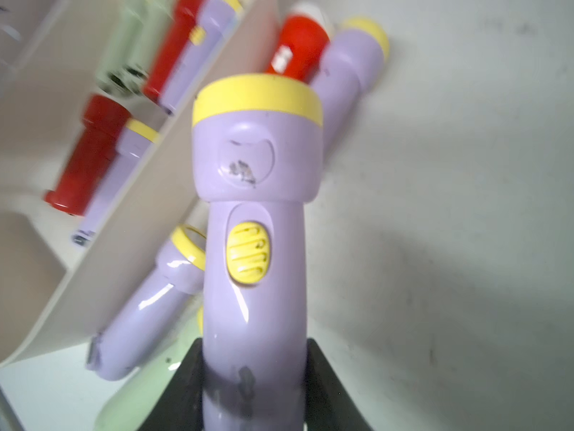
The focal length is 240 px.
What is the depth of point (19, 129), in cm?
28.2
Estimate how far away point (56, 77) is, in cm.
29.3
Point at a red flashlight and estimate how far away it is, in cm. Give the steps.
Location: (104, 117)
Endpoints: (63, 211), (114, 101)
Size in pixels = √((114 − 63)² + (211 − 101)²) = 121 px
Real size ≈ 11.9 cm
Depth = focal length × real size ÷ size in pixels = 240 × 11.9 ÷ 121 = 23.6 cm
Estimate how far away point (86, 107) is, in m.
0.26
